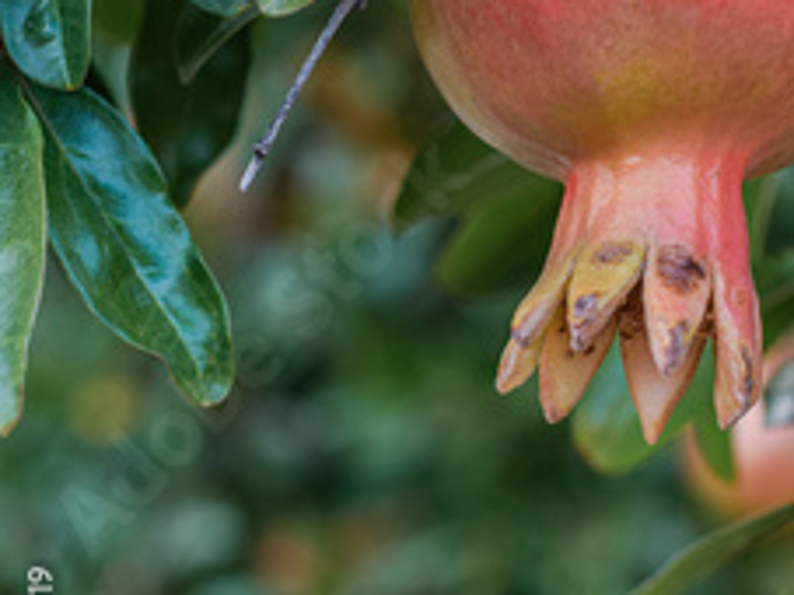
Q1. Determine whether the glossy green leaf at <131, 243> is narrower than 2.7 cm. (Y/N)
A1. Y

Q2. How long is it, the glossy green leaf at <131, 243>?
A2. approximately 4.9 cm

